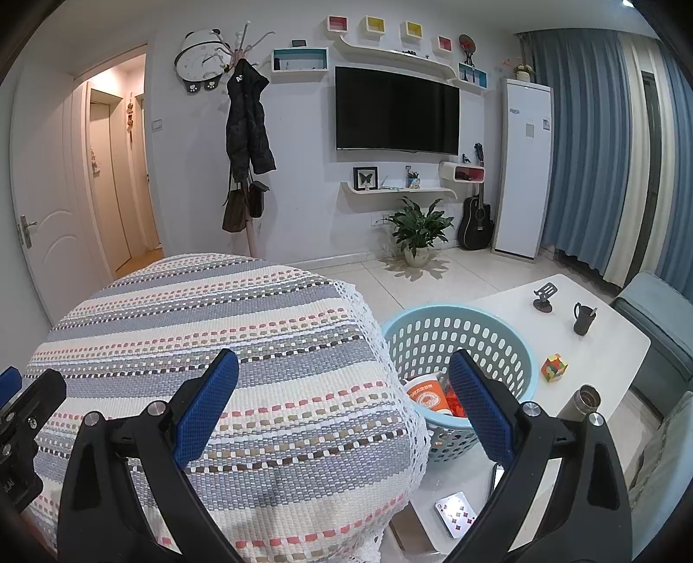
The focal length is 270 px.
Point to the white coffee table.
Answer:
[607,347]

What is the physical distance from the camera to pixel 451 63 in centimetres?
160.2

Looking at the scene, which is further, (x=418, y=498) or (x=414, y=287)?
(x=414, y=287)

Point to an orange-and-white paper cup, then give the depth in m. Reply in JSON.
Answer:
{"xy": [427, 396], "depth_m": 0.425}

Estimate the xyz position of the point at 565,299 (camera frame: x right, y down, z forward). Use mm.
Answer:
(987, 85, 908)

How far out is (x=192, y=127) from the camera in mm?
1359

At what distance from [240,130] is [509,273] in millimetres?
2243

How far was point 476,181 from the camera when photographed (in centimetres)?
205.5

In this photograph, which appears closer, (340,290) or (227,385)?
(227,385)

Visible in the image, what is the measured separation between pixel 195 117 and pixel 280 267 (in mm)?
1661

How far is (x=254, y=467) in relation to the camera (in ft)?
0.549

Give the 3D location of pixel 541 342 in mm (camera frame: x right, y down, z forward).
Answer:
(655, 208, 710)

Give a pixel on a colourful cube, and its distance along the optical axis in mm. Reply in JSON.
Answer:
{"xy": [555, 368], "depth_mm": 551}

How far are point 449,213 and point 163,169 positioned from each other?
241.7cm

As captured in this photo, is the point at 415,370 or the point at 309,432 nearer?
the point at 309,432

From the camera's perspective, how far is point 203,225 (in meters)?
1.696

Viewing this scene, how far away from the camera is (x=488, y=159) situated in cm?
217.4

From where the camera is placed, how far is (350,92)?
152.8cm

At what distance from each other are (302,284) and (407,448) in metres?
0.274

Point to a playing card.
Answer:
[457,513]

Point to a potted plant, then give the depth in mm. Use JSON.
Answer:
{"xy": [418, 230], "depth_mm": 1870}

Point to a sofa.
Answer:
[663, 329]

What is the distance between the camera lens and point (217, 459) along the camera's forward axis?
0.167 m
